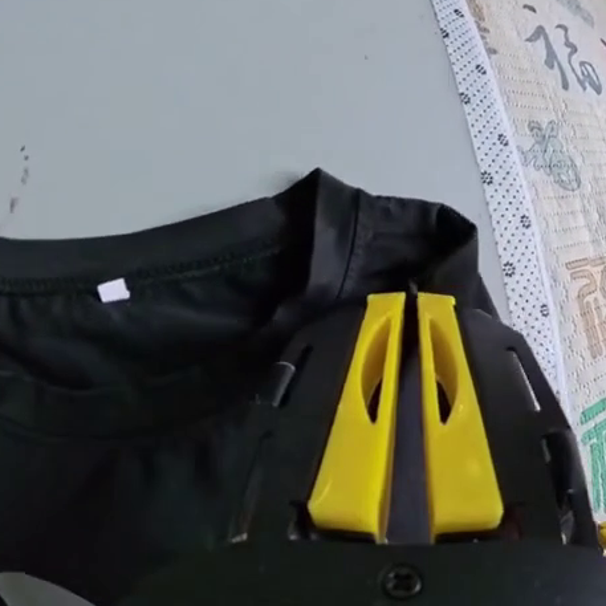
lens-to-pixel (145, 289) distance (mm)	164
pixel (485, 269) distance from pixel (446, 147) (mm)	83
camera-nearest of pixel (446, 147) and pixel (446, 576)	pixel (446, 576)
